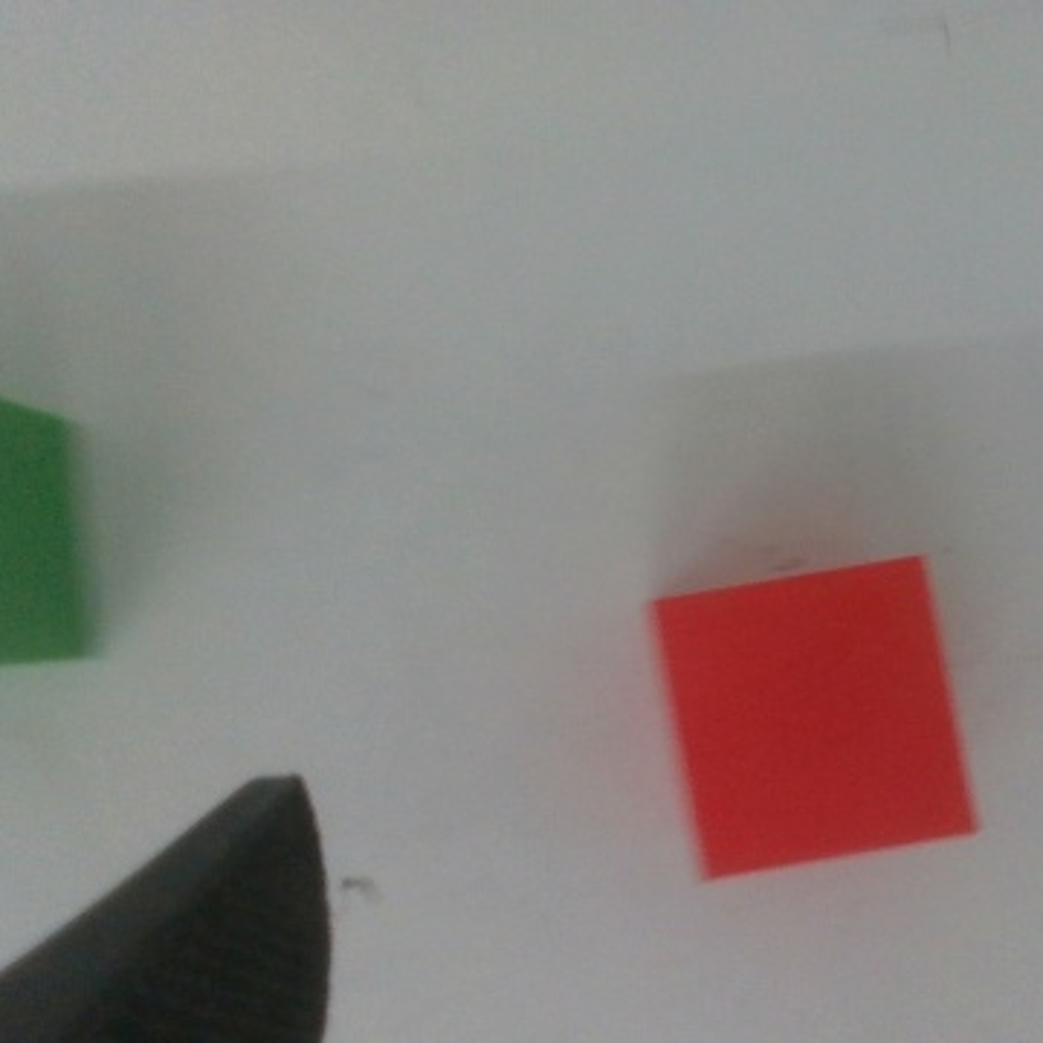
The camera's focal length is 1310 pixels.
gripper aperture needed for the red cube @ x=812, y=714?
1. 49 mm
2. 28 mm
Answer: 1. 49 mm
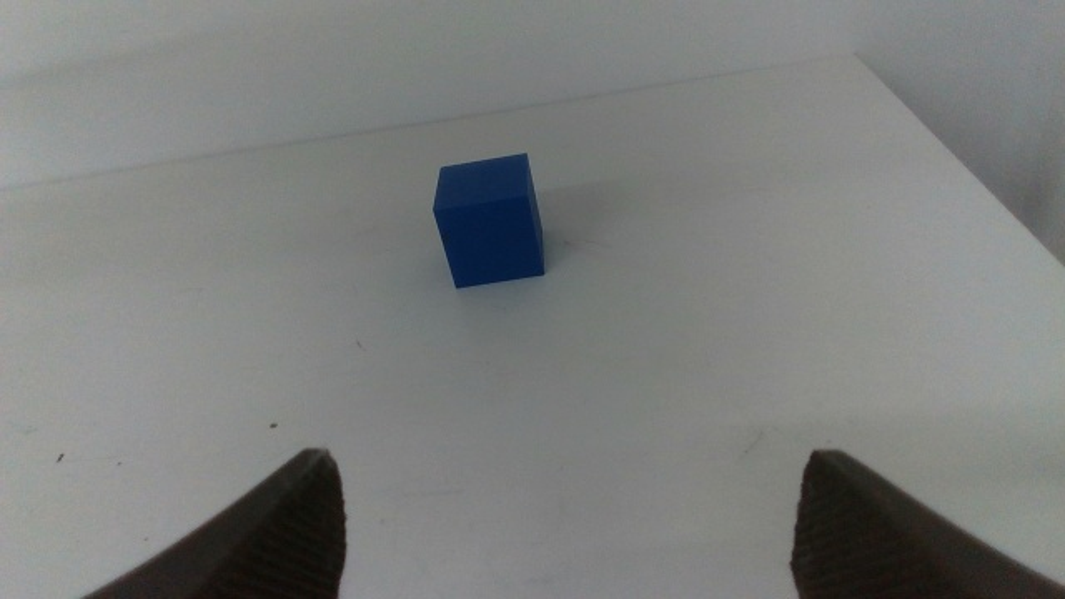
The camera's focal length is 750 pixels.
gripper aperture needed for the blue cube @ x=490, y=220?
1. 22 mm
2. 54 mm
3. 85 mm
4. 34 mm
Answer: 2. 54 mm
